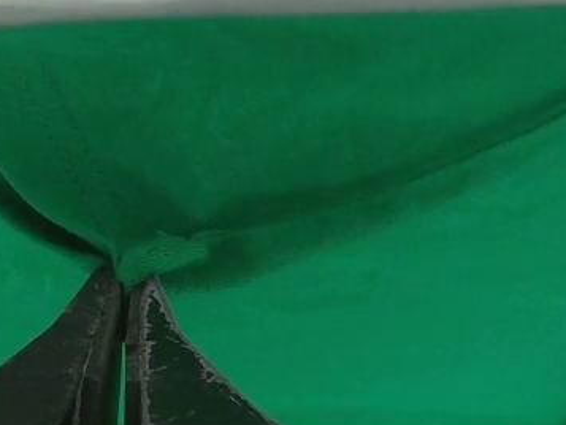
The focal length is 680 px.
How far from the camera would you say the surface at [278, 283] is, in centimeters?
25.6 centimeters

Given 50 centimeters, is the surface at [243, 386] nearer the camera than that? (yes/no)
yes

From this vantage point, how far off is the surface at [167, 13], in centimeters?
17.2 centimeters

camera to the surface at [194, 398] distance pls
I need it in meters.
0.081 meters

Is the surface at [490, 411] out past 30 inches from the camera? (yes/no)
no

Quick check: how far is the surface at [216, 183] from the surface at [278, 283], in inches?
2.4 inches

